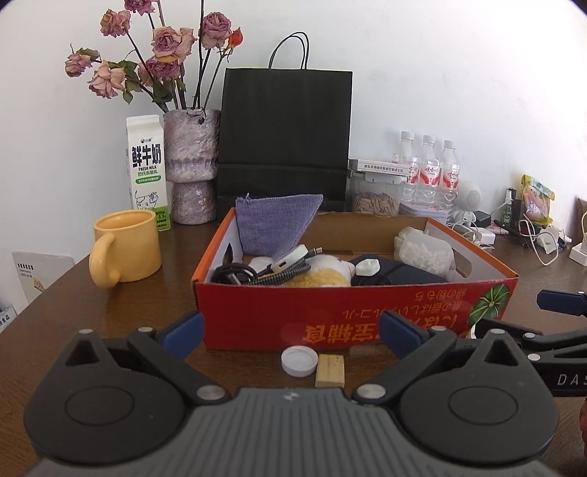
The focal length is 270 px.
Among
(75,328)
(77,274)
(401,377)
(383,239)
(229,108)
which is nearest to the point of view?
(401,377)

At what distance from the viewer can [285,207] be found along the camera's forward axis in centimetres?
35.6

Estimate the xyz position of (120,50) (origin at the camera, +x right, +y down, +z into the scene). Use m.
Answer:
(-0.452, -0.516, 0.479)

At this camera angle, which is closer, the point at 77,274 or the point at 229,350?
the point at 229,350

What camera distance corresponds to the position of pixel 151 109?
1.803 ft

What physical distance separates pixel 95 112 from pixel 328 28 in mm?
641

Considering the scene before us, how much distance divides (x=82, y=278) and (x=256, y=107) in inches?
16.83

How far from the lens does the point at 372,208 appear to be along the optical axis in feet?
1.765

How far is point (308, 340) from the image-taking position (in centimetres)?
22.5

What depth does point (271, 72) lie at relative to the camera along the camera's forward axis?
45.9 centimetres

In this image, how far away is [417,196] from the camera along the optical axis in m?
0.600

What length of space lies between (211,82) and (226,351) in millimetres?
569

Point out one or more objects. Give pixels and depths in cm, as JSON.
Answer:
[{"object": "small wooden block", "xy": [330, 371], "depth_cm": 19.7}, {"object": "red cardboard box", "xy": [351, 311], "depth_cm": 21.4}]

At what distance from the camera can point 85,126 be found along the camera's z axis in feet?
1.795

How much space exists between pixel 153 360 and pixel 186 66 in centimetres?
67.1

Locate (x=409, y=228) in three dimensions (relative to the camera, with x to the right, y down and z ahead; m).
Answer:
(0.186, -0.027, 0.404)

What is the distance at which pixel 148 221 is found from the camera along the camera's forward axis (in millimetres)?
322

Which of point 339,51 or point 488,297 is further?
point 339,51
